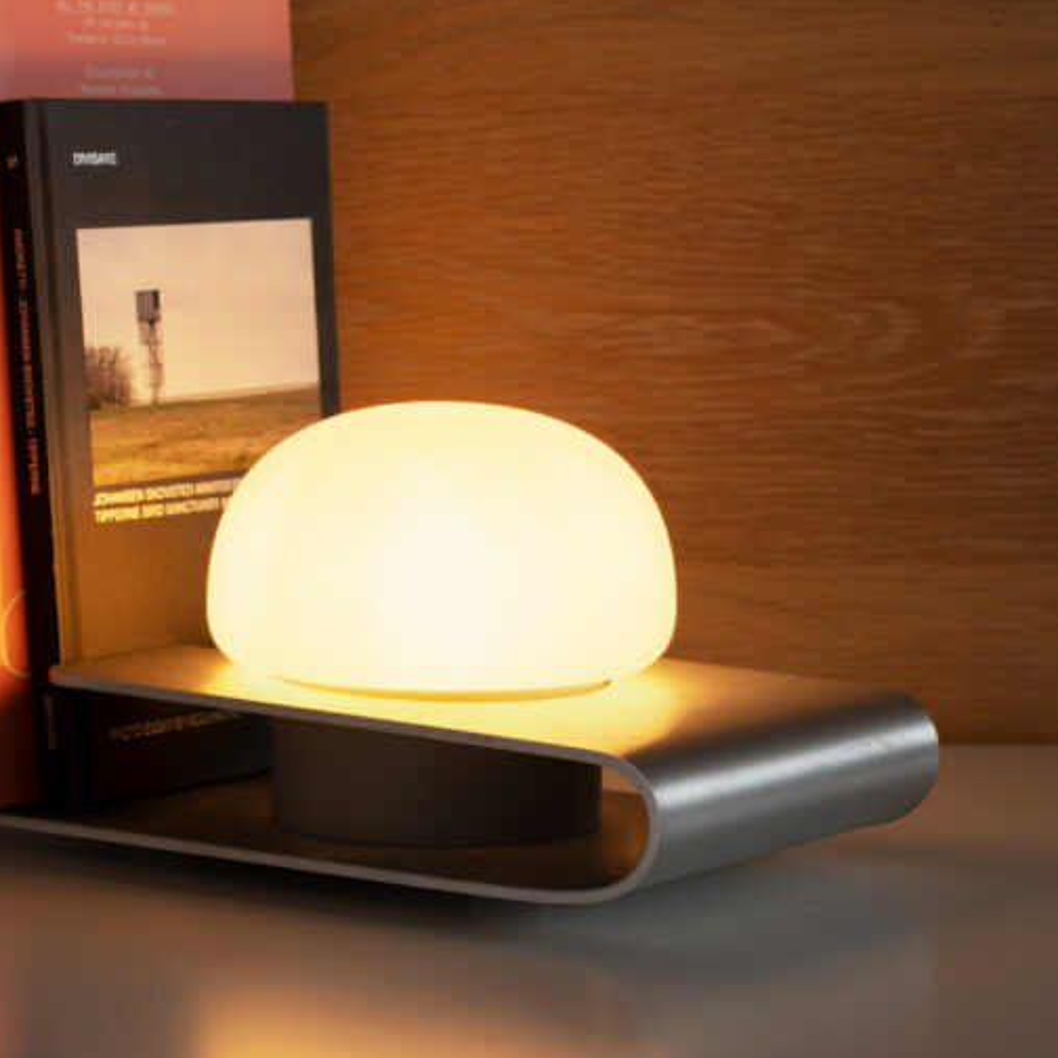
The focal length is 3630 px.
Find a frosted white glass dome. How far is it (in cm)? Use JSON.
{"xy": [441, 557], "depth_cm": 94.7}
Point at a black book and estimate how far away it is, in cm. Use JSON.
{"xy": [154, 389], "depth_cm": 104.1}
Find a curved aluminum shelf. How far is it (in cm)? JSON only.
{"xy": [643, 742], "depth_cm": 91.8}
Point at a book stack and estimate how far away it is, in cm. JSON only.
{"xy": [87, 336], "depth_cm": 102.5}
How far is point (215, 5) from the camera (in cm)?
109.0
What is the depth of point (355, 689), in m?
0.96
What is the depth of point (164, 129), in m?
1.04
